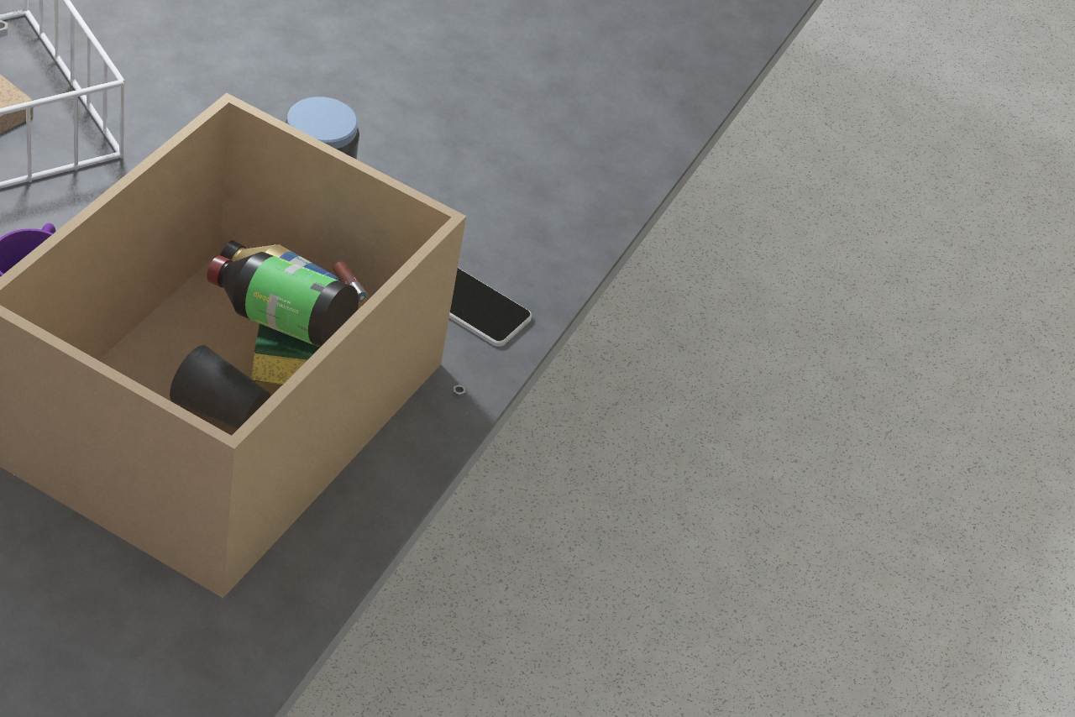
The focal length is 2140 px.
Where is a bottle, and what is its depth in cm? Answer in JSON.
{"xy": [285, 295], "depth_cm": 212.4}
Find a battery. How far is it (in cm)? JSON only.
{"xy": [349, 279], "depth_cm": 219.7}
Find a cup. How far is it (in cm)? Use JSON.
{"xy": [216, 388], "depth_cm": 218.0}
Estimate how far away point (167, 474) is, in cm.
199.7
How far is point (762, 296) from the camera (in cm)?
343.2
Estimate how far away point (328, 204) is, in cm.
226.0
